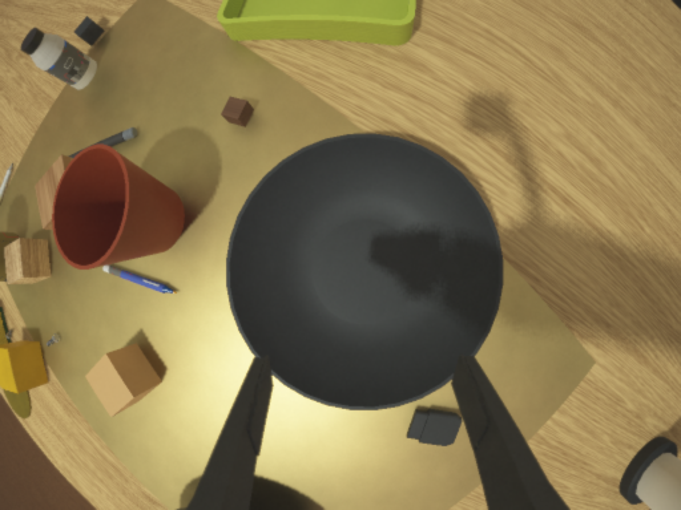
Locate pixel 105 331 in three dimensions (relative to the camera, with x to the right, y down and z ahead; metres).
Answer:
(-0.242, 0.079, 0.274)

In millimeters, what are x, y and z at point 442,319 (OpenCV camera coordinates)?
(75, 47, 231)

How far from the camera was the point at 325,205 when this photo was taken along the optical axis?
0.247 m

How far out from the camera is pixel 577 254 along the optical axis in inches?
9.29

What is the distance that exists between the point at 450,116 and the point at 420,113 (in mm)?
25

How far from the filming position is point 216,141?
0.870 feet

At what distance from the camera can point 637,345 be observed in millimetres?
226

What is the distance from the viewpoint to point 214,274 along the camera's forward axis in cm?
26.3

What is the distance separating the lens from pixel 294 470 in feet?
0.831

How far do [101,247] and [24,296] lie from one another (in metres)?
0.240

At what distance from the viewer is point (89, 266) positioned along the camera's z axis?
17.7cm

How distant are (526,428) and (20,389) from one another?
0.547 meters

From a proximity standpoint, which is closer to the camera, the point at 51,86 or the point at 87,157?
the point at 87,157

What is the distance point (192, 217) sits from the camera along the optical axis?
26.6 centimetres

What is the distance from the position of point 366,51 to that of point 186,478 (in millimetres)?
456

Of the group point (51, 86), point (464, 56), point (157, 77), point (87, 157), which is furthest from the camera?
point (51, 86)

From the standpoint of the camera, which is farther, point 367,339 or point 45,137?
point 45,137

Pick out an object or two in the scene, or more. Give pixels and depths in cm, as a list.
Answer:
- bowl (365, 271): 24.7 cm
- cup (103, 206): 23.0 cm
- block (237, 112): 24.5 cm
- plug (434, 426): 23.4 cm
- pen (138, 279): 26.2 cm
